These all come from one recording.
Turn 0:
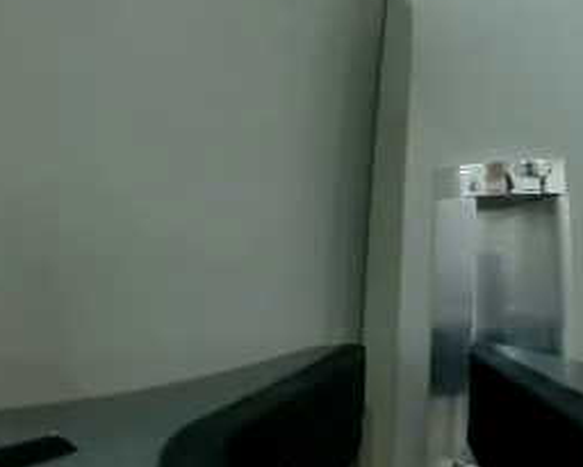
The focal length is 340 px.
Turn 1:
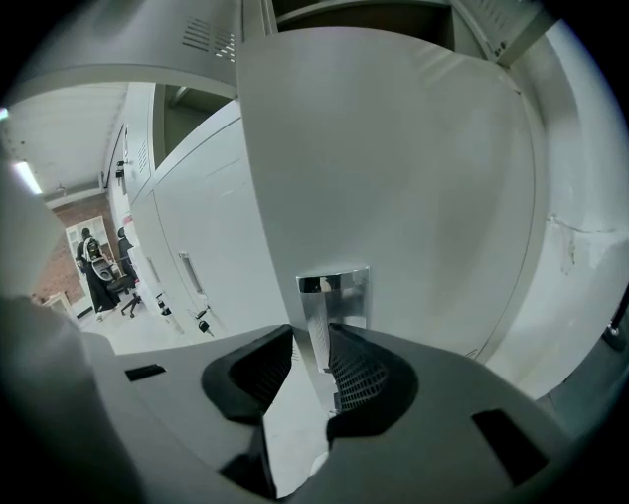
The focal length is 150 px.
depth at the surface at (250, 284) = 202mm.
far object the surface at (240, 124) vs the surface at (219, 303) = The surface at (219, 303).
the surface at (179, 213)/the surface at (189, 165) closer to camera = The surface at (189, 165).
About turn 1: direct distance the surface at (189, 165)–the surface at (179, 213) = 88mm.
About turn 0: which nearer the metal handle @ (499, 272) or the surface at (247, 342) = The metal handle @ (499, 272).
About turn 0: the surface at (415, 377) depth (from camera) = 107mm.
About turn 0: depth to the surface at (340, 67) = 153mm.
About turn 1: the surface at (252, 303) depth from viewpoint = 218mm.
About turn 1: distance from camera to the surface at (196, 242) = 210mm.
